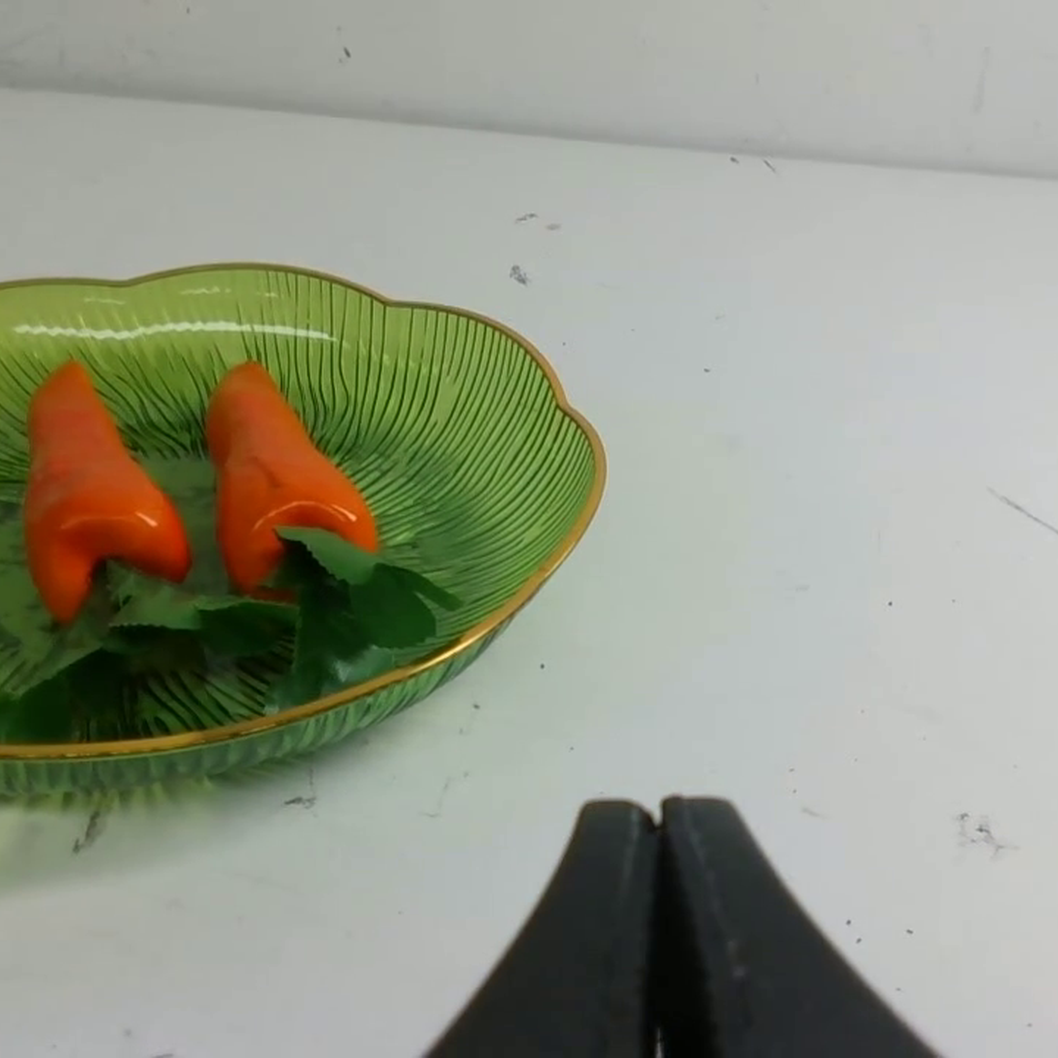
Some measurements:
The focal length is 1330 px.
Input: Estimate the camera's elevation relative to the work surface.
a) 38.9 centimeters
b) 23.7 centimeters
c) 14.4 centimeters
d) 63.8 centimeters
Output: b
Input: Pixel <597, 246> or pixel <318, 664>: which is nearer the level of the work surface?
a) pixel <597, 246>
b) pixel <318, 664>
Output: a
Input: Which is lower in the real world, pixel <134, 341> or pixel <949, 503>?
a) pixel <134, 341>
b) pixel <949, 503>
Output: b
